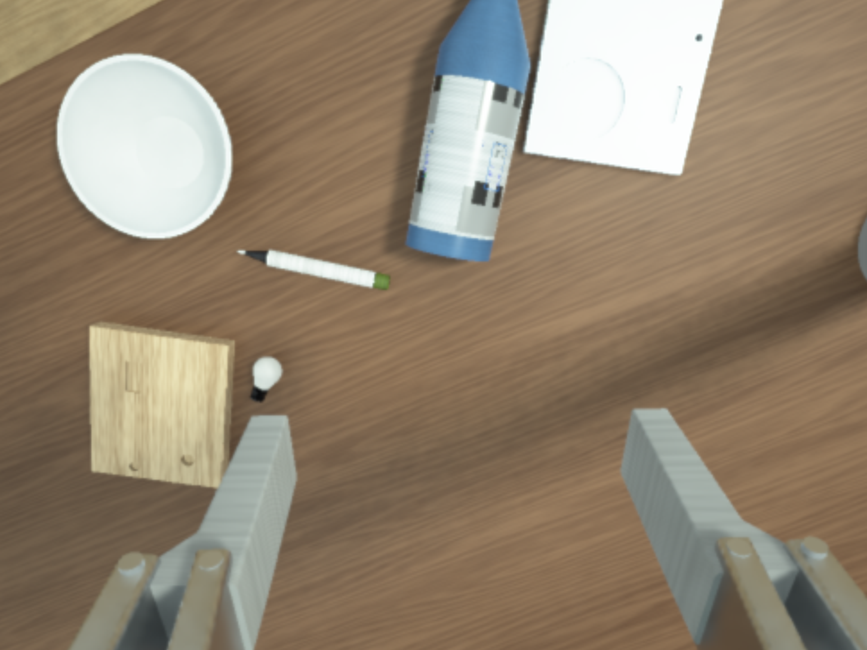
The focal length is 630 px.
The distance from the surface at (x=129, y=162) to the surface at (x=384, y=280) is 20 cm.
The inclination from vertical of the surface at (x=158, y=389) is 90 deg.
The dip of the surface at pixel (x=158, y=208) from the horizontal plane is 47 deg.
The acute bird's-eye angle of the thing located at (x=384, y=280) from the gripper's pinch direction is 12 deg.
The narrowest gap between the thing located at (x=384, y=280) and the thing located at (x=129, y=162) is 4 cm.
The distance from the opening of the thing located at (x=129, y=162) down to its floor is 4 cm.
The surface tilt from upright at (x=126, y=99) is 43 deg.
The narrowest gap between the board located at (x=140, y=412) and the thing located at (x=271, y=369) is 2 cm.
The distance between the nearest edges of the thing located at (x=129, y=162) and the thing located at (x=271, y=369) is 11 cm.
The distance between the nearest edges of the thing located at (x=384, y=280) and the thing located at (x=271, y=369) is 7 cm.
